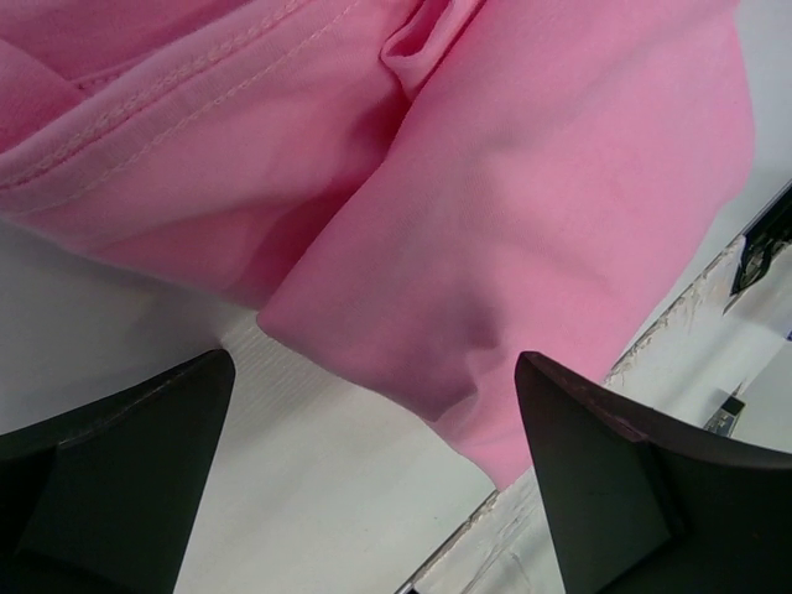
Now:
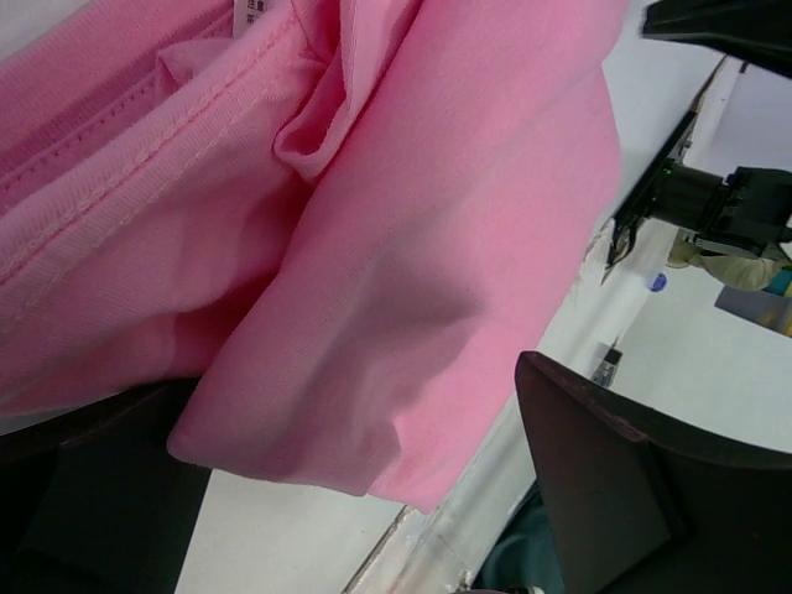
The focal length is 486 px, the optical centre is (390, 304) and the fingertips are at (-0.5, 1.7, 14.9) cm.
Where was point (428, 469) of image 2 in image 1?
[508, 429]
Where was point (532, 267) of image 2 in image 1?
[637, 231]
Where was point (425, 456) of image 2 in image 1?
[501, 411]
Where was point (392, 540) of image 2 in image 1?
[464, 539]
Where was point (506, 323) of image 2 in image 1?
[602, 285]
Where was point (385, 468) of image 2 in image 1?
[463, 403]
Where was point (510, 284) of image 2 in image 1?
[611, 240]
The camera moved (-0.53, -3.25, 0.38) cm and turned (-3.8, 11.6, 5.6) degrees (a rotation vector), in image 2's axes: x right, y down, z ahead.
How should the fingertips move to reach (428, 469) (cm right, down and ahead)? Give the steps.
Match in image 1: (508, 429)
Lens distortion: small
With the camera's turn undone = (508, 429) rotated by (3.8, -11.6, -5.6) degrees = (416, 385)
Shift in y = 385 - 469 = -84 px
Pixels from centre = 385 - 304 = 81 px
Depth = (focal length * move down - pixels from centre * move ahead) / shift = (486 * (-3.25) - 81 * 0.38) / (-84) = (-1579.5 - 30.78) / (-84) = -1610.28 / (-84) = 19.2 cm
Right of the camera = (x - centre x) * depth / focal length = (428 - 390) * 19.2 / 486 = 1.5 cm
Down from the camera = (y - centre y) * depth / focal length = (469 - 304) * 19.2 / 486 = 6.5 cm
From the fingertips = (right, down, depth) - fingertips = (1.5, 6.5, 19.2) - (-0.5, 1.7, 14.9) = (2.0, 4.8, 4.3) cm
Between the fingers? no
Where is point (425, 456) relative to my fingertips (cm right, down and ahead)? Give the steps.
Match in image 1: (501, 411)
Lens distortion: small
With the camera's turn undone = (501, 411) rotated by (3.8, -11.6, -5.6) degrees = (408, 369)
Shift in y = 369 - 456 = -87 px
Pixels from centre = 369 - 304 = 65 px
Depth = (focal length * move down - pixels from centre * move ahead) / shift = (486 * (-3.25) - 65 * 0.38) / (-87) = (-1579.5 - 24.7) / (-87) = -1604.2 / (-87) = 18.4 cm
Right of the camera = (x - centre x) * depth / focal length = (425 - 390) * 18.4 / 486 = 1.3 cm
Down from the camera = (y - centre y) * depth / focal length = (456 - 304) * 18.4 / 486 = 5.8 cm
From the fingertips = (right, down, depth) - fingertips = (1.3, 5.8, 18.4) - (-0.5, 1.7, 14.9) = (1.8, 4.1, 3.5) cm
Between the fingers? no
